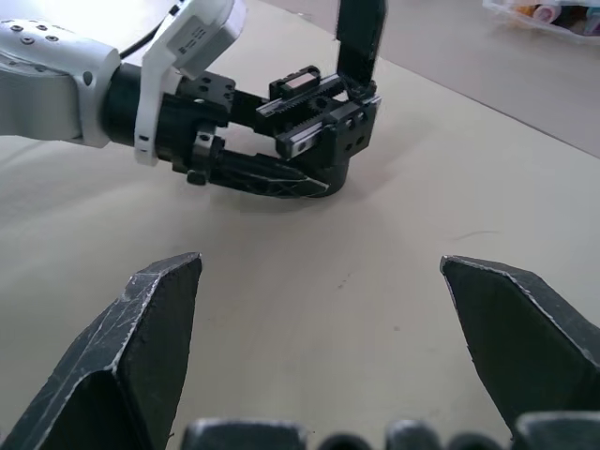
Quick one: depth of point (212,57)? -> 192 millimetres
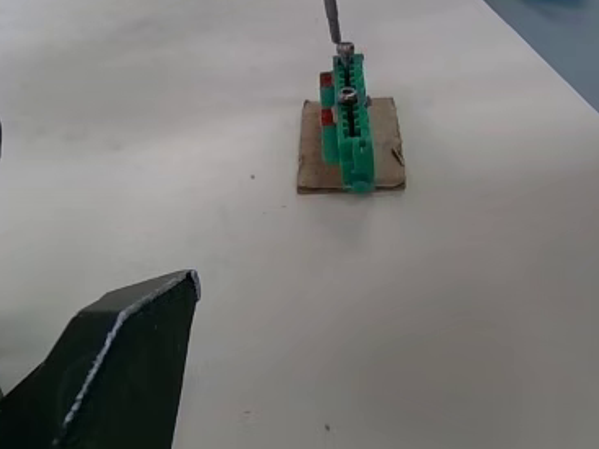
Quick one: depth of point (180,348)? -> 98 millimetres
